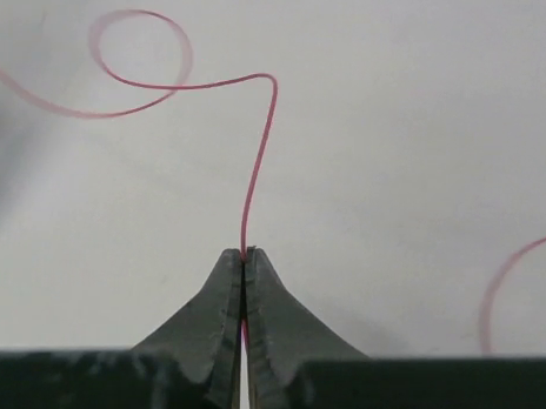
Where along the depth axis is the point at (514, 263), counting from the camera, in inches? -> 10.3 in.
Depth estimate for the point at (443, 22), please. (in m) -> 0.329 m.
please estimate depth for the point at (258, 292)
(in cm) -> 10.5 cm.
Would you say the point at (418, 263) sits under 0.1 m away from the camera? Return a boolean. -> False
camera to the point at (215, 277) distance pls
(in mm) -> 112 mm.
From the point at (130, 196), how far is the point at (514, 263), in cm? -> 24.2 cm.
